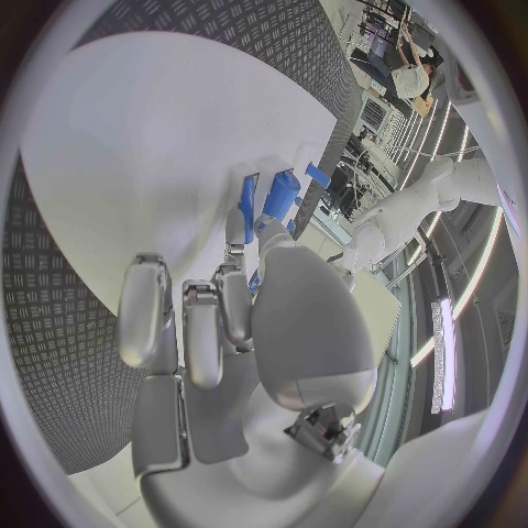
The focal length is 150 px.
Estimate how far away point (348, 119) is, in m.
0.29
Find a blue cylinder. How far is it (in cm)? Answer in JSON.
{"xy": [285, 187], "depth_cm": 12.8}
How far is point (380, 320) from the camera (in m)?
1.03
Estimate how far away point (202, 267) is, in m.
0.15
